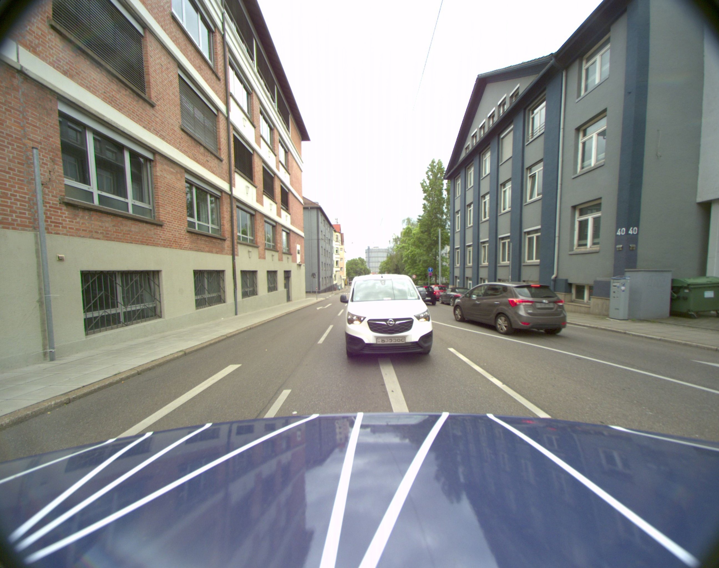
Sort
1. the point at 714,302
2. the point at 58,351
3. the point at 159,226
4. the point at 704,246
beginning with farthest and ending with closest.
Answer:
the point at 704,246, the point at 714,302, the point at 159,226, the point at 58,351

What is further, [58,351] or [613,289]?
[613,289]

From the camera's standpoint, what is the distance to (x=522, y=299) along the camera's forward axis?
22.4 feet

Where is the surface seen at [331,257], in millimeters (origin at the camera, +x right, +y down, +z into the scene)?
(-6385, -6282, 54172)

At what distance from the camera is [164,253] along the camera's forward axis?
8310 mm

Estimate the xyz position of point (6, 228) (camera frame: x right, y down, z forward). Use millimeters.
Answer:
(-6519, -1063, 4645)

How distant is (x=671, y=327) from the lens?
8470 mm

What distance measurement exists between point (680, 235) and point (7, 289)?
65.0 ft

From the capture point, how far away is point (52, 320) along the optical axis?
17.5ft

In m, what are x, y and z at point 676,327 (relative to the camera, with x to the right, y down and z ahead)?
(10.44, 1.36, 8.36)

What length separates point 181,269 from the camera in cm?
911

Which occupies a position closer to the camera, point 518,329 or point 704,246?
point 518,329

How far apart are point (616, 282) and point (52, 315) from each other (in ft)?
55.3

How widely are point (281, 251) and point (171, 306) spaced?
41.1ft

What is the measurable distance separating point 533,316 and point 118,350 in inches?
422

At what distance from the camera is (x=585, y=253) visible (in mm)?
11743

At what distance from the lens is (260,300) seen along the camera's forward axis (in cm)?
1611

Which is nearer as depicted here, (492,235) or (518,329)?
(518,329)

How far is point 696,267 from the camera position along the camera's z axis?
9.99 meters

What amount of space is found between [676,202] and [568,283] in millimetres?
4644

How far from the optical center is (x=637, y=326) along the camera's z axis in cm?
911

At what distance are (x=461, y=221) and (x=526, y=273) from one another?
37.7ft

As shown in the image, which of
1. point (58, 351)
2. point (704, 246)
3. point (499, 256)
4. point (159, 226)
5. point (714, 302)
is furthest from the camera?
point (499, 256)
